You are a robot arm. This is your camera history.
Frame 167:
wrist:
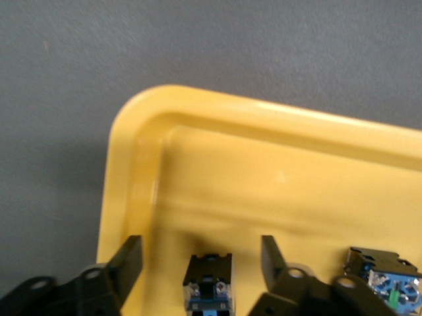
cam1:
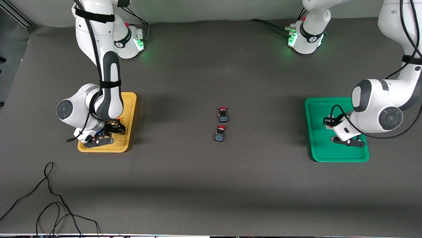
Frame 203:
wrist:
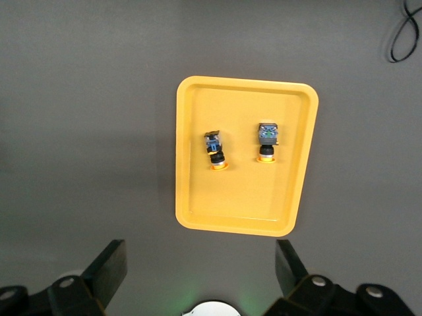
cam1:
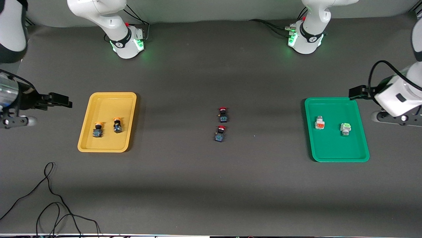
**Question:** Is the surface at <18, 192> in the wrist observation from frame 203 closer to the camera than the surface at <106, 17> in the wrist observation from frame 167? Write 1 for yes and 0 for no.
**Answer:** 0

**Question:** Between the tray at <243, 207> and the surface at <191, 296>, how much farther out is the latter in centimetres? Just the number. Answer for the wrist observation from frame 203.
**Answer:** 10.5

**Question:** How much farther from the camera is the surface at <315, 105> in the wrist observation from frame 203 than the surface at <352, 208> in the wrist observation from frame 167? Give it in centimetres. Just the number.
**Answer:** 29.8

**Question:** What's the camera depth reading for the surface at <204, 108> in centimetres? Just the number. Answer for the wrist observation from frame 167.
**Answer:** 14.6

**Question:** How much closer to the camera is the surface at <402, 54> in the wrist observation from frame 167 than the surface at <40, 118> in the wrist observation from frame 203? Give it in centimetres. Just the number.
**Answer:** 39.9

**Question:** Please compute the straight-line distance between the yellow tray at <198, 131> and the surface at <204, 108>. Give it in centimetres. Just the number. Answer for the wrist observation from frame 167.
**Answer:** 2.8

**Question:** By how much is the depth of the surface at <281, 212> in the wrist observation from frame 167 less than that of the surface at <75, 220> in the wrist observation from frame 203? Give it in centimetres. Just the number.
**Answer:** 46.1

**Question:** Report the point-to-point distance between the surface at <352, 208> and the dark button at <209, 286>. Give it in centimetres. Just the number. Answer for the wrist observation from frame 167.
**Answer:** 10.9

